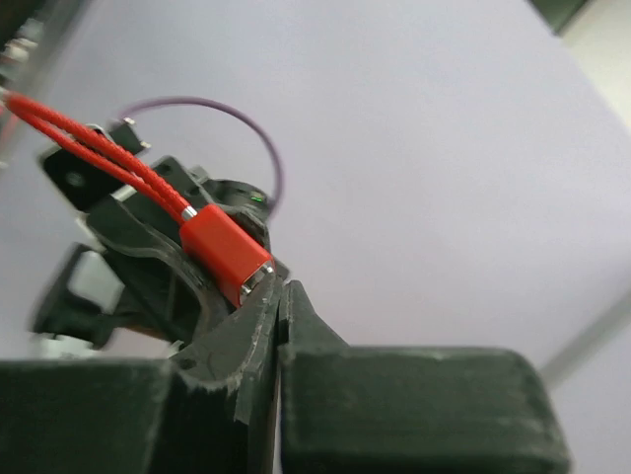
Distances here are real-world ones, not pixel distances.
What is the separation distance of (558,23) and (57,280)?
1.735m

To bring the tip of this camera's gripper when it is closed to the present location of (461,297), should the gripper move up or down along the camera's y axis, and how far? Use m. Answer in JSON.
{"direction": "down", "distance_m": 0.091}

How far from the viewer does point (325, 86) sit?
1.883ft

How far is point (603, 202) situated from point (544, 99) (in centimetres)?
22.9

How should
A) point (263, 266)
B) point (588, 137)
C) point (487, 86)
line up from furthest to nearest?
point (588, 137) → point (487, 86) → point (263, 266)

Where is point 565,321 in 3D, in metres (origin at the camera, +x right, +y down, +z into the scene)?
(0.479, 0.162, 0.828)

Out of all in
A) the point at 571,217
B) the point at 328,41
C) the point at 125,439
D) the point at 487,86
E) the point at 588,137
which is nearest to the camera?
the point at 125,439

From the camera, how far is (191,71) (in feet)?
1.765

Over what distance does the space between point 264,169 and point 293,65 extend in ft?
0.479

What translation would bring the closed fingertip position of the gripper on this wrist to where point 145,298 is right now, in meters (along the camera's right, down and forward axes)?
(-0.075, 0.014, 0.064)

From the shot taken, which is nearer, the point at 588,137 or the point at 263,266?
the point at 263,266

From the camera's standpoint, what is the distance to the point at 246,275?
0.138 meters

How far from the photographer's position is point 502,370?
0.035m

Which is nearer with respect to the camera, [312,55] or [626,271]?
[312,55]

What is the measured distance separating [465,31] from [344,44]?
0.548ft

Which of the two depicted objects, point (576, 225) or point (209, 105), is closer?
point (209, 105)

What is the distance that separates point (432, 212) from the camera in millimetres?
683

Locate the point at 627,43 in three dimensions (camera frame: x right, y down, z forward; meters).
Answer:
(0.974, -0.603, 1.349)

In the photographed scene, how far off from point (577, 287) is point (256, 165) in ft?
2.070

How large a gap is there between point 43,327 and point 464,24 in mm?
663

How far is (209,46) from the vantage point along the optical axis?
530 mm

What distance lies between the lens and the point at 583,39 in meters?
1.492

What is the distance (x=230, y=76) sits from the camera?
0.549 meters

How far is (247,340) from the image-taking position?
0.088m

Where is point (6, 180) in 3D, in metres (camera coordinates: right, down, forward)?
(-0.420, -0.077, 0.552)

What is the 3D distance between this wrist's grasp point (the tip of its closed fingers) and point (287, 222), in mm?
503

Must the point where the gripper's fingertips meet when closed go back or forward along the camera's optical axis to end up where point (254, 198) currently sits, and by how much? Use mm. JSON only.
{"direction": "forward", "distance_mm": 182}
